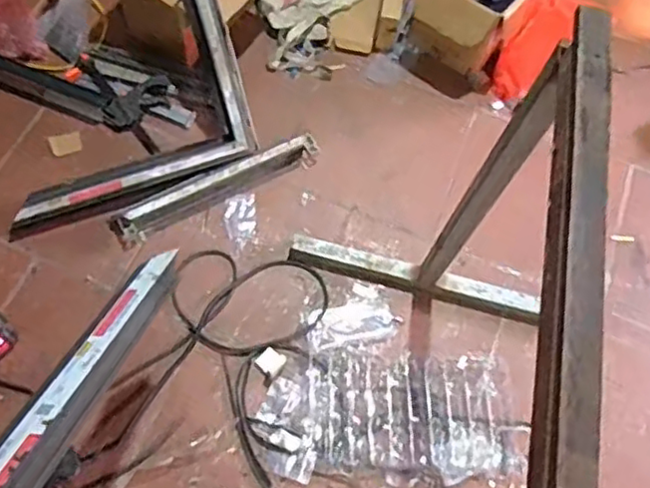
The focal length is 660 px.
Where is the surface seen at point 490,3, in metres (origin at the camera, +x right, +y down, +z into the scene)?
(0.402, -0.584, 1.574)

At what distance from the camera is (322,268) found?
1504 millimetres

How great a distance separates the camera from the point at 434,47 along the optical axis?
1.705 m

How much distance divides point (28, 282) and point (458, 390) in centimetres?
94.6

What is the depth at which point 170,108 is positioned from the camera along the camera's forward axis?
160.5 cm

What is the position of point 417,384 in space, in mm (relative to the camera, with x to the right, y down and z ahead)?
(189, 287, 1417)

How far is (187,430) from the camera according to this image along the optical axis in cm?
132.9

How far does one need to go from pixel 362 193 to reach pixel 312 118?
1.019 feet

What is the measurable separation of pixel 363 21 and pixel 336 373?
95.0cm

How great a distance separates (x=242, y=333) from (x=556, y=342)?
90.0 cm

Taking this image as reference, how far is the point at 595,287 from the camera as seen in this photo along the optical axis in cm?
61.2

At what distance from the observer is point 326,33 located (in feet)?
5.651

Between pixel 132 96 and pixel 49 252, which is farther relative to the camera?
pixel 132 96

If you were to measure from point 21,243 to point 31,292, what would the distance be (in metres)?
0.122

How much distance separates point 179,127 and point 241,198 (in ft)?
0.825

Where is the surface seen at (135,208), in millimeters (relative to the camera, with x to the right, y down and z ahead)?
(-429, -82, 1465)

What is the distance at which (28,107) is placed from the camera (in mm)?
1599

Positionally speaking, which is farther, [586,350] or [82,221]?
[82,221]

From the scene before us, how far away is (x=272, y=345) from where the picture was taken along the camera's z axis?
1.415 meters

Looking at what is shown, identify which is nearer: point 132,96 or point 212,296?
point 212,296

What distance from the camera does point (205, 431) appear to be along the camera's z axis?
1.335 metres

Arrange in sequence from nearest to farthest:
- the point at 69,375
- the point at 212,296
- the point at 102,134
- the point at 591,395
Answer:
the point at 591,395 < the point at 69,375 < the point at 212,296 < the point at 102,134

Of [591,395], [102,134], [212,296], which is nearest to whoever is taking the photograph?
[591,395]
